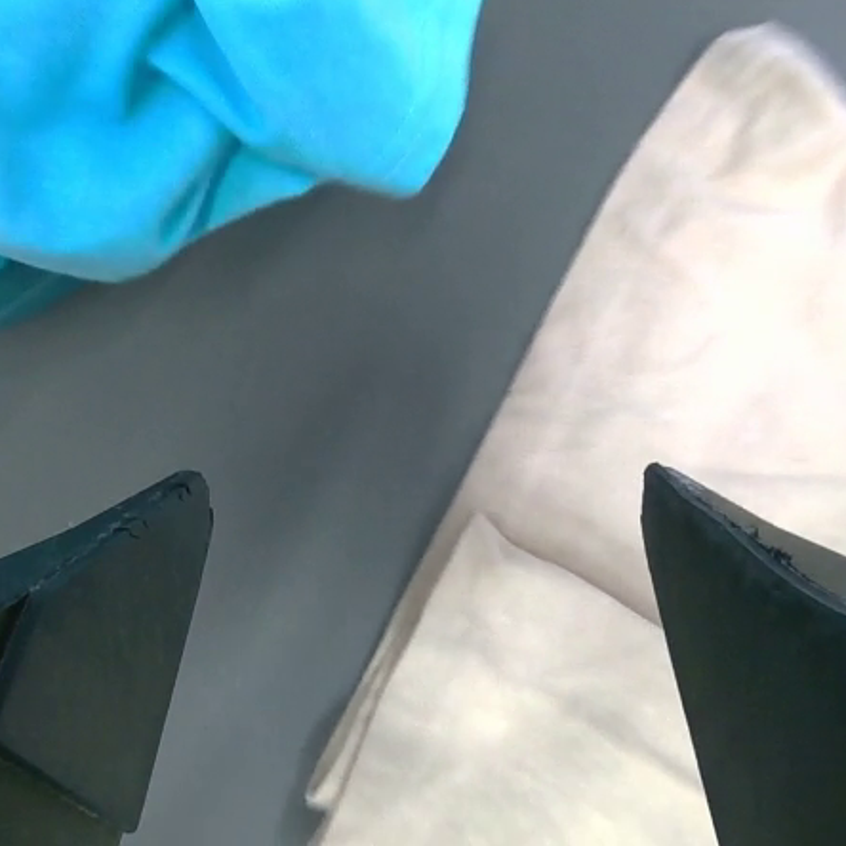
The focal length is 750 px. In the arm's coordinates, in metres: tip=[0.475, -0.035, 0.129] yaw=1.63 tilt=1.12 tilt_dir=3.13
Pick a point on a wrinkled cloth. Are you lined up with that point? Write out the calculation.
Wrinkled cloth: at (67, 103)
Going straight down, the gripper lands at: (383, 523)
Offset right in the picture ≈ -0.070 m
Offset up in the picture ≈ 0.068 m
Picture right, in the arm's axes = (cos(yaw), sin(yaw)) = (cos(1.63), sin(1.63)) = (-0.059, 0.998)
Picture up, in the arm's axes = (-sin(yaw), cos(yaw)) = (-0.998, -0.059)
Move = offset right × picture right + offset up × picture up = -0.070 × (-0.059, 0.998) + 0.068 × (-0.998, -0.059) = (-0.064, -0.074) m
New position = tip + move = (0.475, -0.035) + (-0.064, -0.074) = (0.411, -0.109) m
Distance to move = √((-0.064)² + (-0.074)²) = 0.098 m
Lined up (within 0.02 m)? 0.098 ≥ 0.02, so no
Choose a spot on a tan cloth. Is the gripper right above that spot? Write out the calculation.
Tan cloth: at (782, 322)
Going straight down, the gripper lands at: (383, 523)
Offset right in the picture ≈ 0.143 m
Offset up in the picture ≈ 0.072 m
Picture right, in the arm's axes = (cos(yaw), sin(yaw)) = (cos(1.63), sin(1.63)) = (-0.059, 0.998)
Picture up, in the arm's axes = (-sin(yaw), cos(yaw)) = (-0.998, -0.059)
Move = offset right × picture right + offset up × picture up = 0.143 × (-0.059, 0.998) + 0.072 × (-0.998, -0.059) = (-0.080, 0.138) m
New position = tip + move = (0.475, -0.035) + (-0.080, 0.138) = (0.395, 0.103) m
Distance to move = √((-0.080)² + 0.138²) = 0.160 m
Lined up (within 0.02 m)? 0.160 ≥ 0.02, so no
